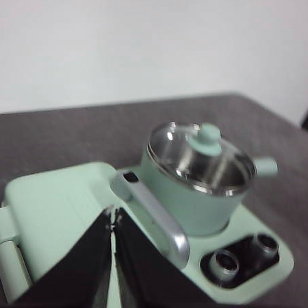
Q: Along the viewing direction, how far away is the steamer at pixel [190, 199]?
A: 15.6 inches
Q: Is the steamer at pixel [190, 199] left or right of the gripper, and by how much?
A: right: 3.8 inches
